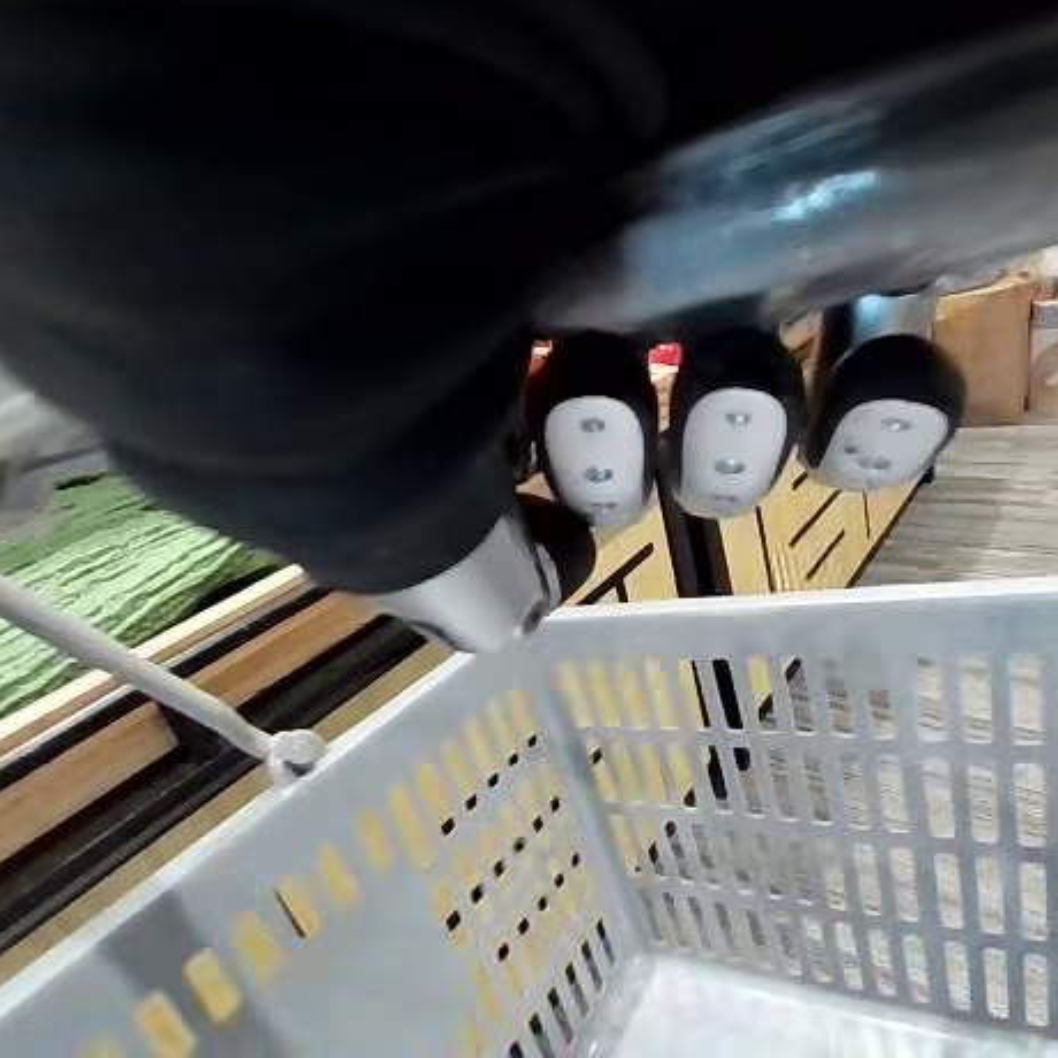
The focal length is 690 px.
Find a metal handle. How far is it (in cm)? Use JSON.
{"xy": [967, 150], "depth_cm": 5.6}
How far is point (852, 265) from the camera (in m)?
0.066
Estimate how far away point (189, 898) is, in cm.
19.8
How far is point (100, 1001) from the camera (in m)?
0.179
